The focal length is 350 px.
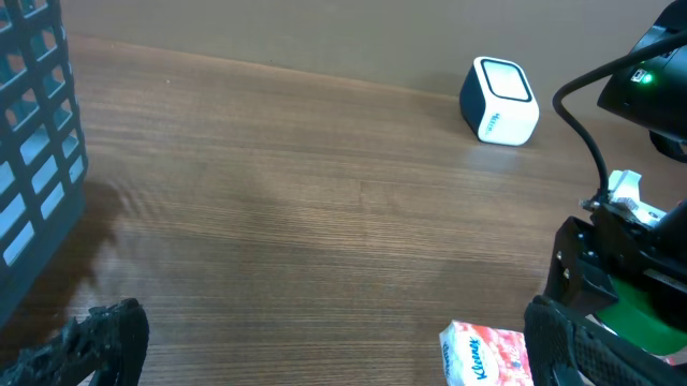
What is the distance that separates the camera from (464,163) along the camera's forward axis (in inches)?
18.29

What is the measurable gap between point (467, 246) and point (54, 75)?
14.29 inches

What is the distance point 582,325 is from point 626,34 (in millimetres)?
724

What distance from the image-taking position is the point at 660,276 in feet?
0.622

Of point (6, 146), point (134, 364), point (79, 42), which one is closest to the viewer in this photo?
point (134, 364)

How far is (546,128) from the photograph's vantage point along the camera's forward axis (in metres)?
0.607

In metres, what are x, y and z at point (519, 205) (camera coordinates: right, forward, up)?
(0.209, 0.417, -0.014)

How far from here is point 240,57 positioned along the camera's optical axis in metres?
0.569

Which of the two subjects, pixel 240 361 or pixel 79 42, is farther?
pixel 79 42

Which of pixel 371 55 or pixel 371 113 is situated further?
pixel 371 55

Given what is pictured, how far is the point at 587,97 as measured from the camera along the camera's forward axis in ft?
2.149

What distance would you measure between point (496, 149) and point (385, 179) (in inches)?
8.32

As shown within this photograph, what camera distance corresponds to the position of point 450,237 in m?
0.352

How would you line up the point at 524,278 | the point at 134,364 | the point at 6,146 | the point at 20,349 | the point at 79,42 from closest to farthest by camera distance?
the point at 134,364, the point at 6,146, the point at 20,349, the point at 524,278, the point at 79,42

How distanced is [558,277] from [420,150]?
0.256 m

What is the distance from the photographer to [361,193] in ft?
1.237

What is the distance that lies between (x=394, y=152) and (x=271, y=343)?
288 millimetres

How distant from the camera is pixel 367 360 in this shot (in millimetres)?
242

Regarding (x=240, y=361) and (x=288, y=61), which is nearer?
(x=240, y=361)

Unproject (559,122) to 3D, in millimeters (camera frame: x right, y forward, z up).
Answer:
(395, 636, 131)

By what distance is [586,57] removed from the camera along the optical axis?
604 millimetres

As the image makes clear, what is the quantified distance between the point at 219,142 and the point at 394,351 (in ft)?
0.943

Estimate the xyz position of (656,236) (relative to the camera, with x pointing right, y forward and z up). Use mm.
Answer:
(186, 206, -25)
